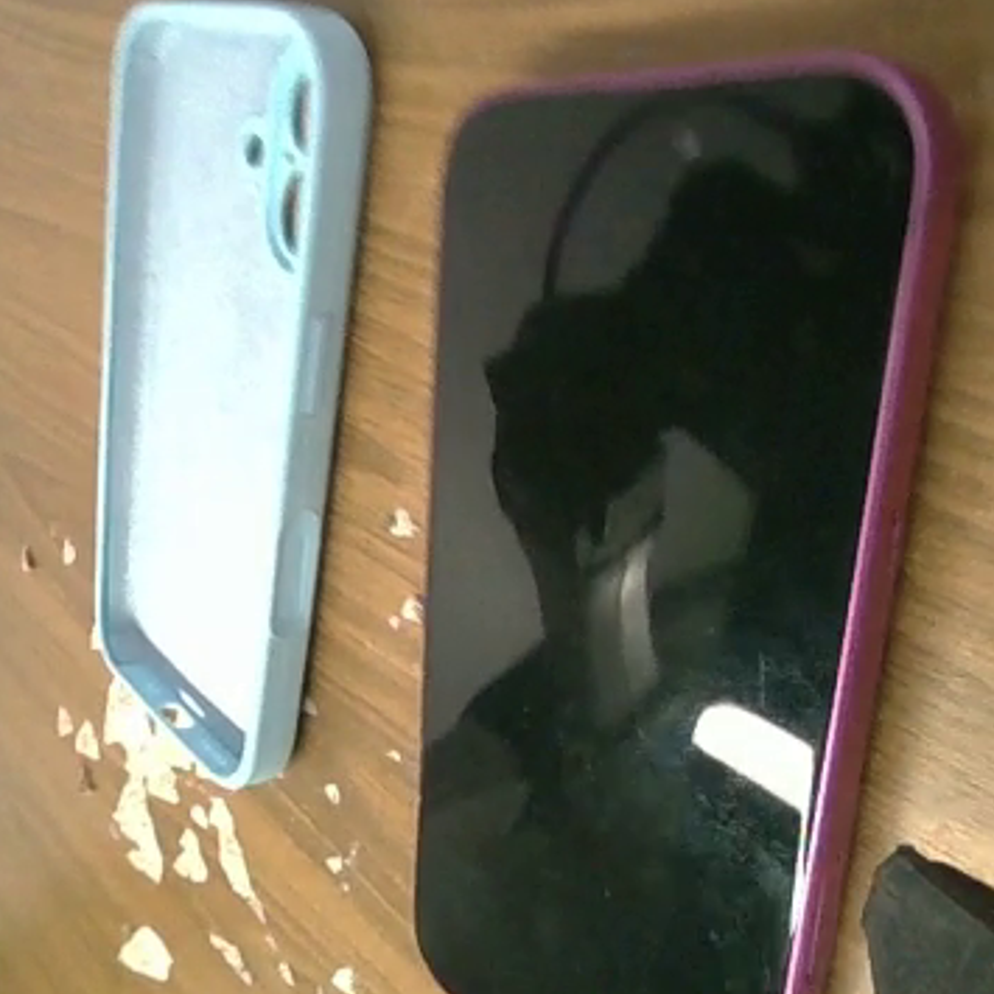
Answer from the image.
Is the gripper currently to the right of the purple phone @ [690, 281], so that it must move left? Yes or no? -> no
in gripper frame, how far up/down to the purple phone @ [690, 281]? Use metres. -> up by 0.044
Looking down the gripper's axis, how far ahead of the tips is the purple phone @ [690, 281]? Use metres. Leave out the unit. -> 0.056
